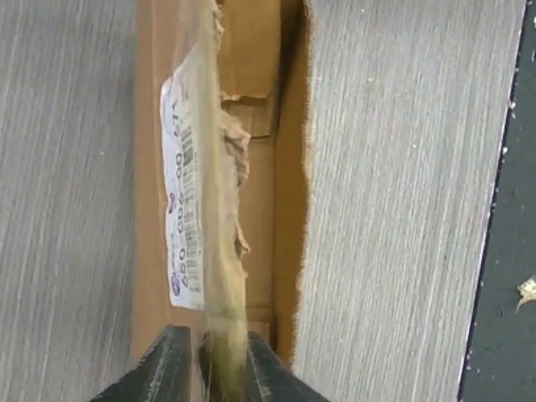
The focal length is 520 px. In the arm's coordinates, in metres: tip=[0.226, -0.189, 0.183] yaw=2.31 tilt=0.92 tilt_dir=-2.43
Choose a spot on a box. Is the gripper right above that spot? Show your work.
Box: at (264, 59)
Where the gripper would land: (202, 317)
Error right in the picture ≈ 0.030 m
Error up in the picture ≈ 0.135 m
Picture right, in the arm's axes = (cos(yaw), sin(yaw)) = (cos(2.31), sin(2.31)) = (-0.674, 0.739)
Picture up, in the arm's axes = (-sin(yaw), cos(yaw)) = (-0.739, -0.674)
Move = error right * picture right + error up * picture up = 0.030 * (-0.674, 0.739) + 0.135 * (-0.739, -0.674) = (-0.120, -0.069) m
New position = tip + move = (0.226, -0.189) + (-0.120, -0.069) = (0.106, -0.258) m
Distance to move = sqrt((-0.120)^2 + (-0.069)^2) = 0.138 m
Lined up (within 0.02 m)? 0.138 >= 0.02, so no
